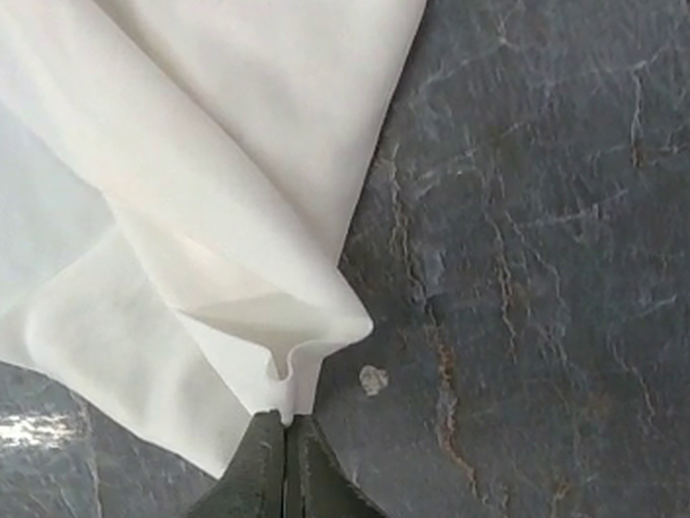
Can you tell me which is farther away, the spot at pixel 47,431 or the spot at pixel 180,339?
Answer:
The spot at pixel 47,431.
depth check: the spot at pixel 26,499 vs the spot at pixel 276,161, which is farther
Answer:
The spot at pixel 26,499.
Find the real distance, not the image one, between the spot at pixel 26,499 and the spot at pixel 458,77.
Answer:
16.1 centimeters.
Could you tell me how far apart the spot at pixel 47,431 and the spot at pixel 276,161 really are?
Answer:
10.1 centimeters.
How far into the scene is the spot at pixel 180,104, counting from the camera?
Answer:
14.8 centimeters.
